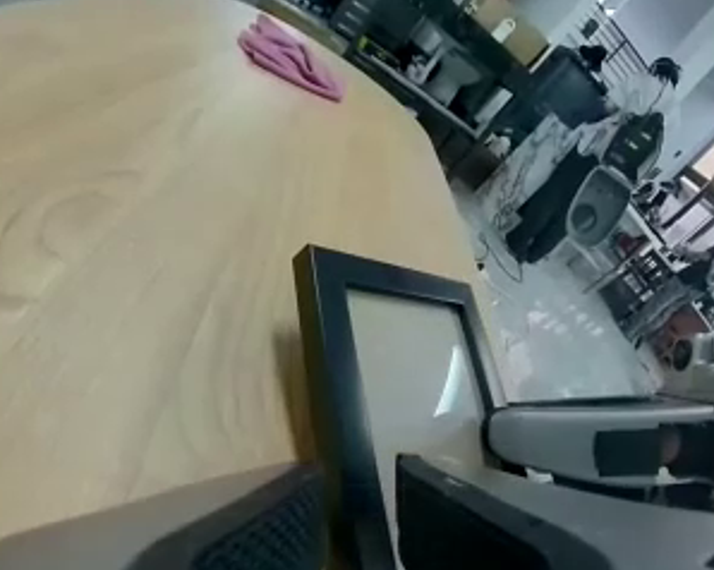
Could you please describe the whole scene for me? A gripper is reaching over a light wooden tabletop, with a dark picture frame between its jaws and a crumpled pink cloth near the far edge. Beyond the table is a cluttered room with a shiny pale floor, a grey chair, dark shelving and assorted equipment. The view is tilted, so the background appears at an angle.
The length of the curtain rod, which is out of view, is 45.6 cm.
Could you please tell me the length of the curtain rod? 45.6 cm
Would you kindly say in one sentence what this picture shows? It shows a gripper at a dark rectangular frame on a wooden table, with a pink cloth further back and a cluttered room behind.
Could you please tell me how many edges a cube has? 12 edges
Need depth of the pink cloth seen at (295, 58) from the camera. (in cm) The pink cloth seen at (295, 58) sits about 42.1cm away.
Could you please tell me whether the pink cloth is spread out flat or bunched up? The pink cloth is bunched up.
